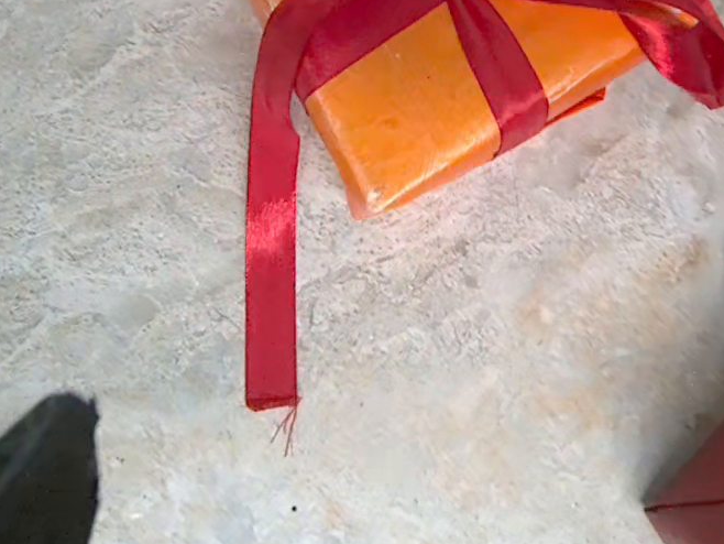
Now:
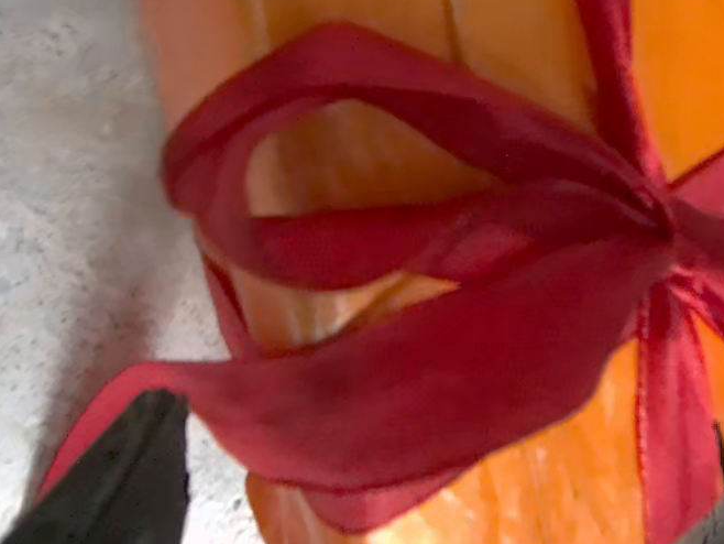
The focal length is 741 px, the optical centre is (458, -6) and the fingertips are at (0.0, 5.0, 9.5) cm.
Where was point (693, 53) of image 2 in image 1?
out of view
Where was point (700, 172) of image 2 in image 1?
out of view
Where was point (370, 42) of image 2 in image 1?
out of view
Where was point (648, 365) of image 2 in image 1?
[454, 12]
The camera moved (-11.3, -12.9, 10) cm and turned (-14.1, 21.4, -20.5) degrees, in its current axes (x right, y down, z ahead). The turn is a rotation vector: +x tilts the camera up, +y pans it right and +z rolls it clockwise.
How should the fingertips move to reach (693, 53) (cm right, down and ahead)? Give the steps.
Same point in image 1: out of view, so can't triangulate
Depth by eye ≈ 13.0 cm
Right of the camera = (x - centre x) × depth / focal length = (693 - 458) × 13.0 / 741 = 4.1 cm
Down from the camera = (y - centre y) × depth / focal length = (53 - (-6)) × 13.0 / 741 = 1.0 cm
Offset = (right, down, depth) - fingertips = (4.1, 1.0, 13.0) - (0.0, 5.0, 9.5) = (4.1, -4.0, 3.5) cm
Would the fingertips close on that exact spot? no
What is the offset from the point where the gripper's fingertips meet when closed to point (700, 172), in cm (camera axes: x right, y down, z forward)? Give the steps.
Same point in image 1: out of view, so can't triangulate
Depth by eye ≈ 13.1 cm
Right of the camera ≈ 4.3 cm
Down from the camera ≈ 2.9 cm
Offset = (right, down, depth) - fingertips = (4.3, 2.9, 13.1) - (0.0, 5.0, 9.5) = (4.3, -2.1, 3.6) cm
Would the fingertips close on that exact spot? no
